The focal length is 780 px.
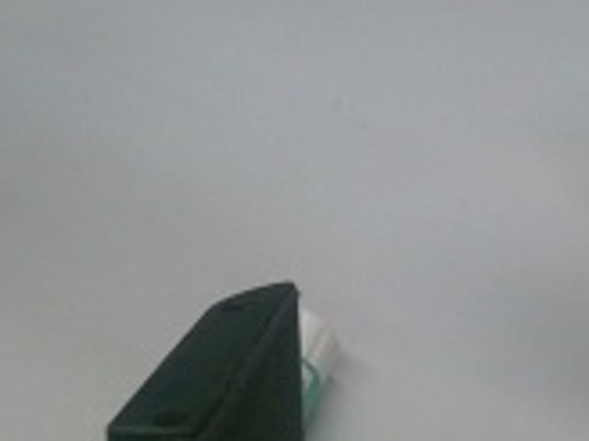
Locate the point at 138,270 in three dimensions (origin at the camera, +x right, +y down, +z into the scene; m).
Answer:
(-0.051, 0.018, 0.277)

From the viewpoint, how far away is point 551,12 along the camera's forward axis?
1.295 feet

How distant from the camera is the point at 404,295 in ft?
0.822

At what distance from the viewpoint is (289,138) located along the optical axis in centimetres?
33.1

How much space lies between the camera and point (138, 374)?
0.240 meters

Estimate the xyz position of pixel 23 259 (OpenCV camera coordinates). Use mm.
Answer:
(-91, 14, 289)

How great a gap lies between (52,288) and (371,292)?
0.349ft

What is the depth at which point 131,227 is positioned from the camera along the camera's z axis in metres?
0.296

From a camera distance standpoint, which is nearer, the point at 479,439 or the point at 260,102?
the point at 479,439

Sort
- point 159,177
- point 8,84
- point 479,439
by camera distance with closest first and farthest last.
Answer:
point 479,439, point 159,177, point 8,84

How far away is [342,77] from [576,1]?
5.48 inches

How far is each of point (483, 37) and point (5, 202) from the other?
225 millimetres

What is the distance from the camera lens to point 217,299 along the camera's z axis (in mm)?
262

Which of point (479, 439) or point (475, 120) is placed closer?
point (479, 439)

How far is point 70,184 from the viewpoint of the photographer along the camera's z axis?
12.67 inches

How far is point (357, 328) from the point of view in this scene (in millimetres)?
242

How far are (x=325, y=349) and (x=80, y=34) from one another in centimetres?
26.2

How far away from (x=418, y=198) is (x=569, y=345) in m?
0.087

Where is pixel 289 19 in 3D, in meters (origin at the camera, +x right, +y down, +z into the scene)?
(-0.001, -0.102, 0.416)

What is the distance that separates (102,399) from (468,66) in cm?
22.3

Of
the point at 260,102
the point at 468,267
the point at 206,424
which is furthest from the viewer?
the point at 260,102

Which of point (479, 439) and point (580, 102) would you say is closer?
point (479, 439)

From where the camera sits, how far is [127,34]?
41.9cm
